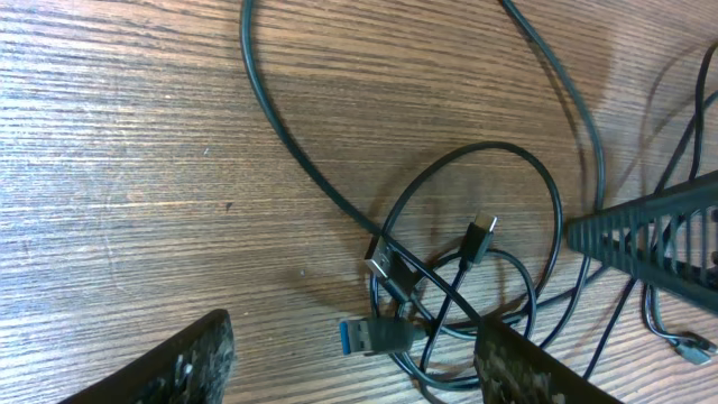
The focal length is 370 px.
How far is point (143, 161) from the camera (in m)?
0.118
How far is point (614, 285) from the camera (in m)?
0.230
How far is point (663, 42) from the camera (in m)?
0.213
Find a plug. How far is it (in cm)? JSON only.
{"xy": [373, 336], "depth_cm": 15.3}
